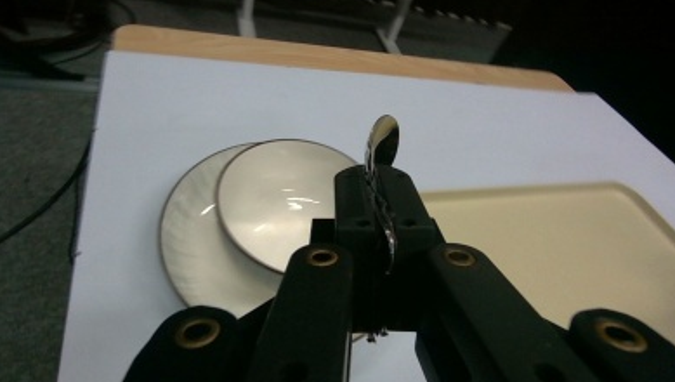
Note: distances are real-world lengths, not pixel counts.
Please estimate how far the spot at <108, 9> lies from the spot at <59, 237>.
104.2 cm.
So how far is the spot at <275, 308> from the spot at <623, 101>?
134.5 cm.
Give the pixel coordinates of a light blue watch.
I can't find the light blue watch in this picture.
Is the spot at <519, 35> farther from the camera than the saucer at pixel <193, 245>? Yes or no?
Yes.
